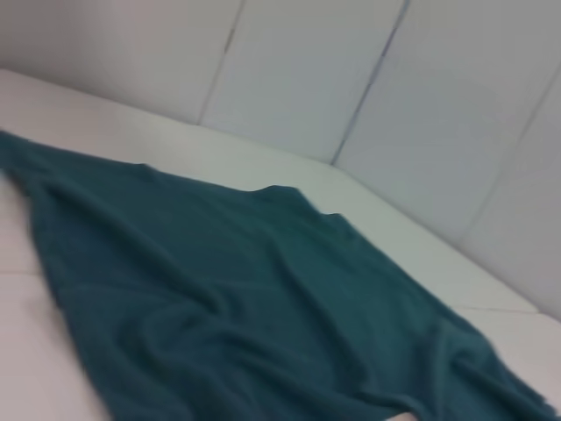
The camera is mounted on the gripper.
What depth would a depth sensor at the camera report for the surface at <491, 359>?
Looking through the camera, the surface at <491, 359> is about 55.5 centimeters away.
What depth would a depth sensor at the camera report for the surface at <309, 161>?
Looking through the camera, the surface at <309, 161> is about 119.0 centimeters away.
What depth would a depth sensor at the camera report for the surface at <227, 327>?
Looking through the camera, the surface at <227, 327> is about 38.2 centimeters away.
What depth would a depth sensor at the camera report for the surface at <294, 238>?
Looking through the camera, the surface at <294, 238> is about 64.7 centimeters away.
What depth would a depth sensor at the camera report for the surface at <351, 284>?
Looking through the camera, the surface at <351, 284> is about 60.0 centimeters away.
